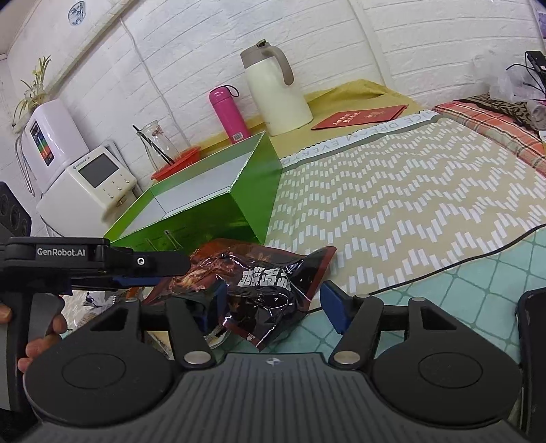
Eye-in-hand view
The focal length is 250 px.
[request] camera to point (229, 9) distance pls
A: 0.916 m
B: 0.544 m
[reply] B
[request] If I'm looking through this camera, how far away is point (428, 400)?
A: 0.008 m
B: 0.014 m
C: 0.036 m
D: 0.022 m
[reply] C
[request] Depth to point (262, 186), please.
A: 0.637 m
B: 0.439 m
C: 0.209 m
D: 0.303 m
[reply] D
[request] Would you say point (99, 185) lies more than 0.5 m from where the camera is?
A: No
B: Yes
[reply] B
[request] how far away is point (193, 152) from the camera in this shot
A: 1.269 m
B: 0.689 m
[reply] B
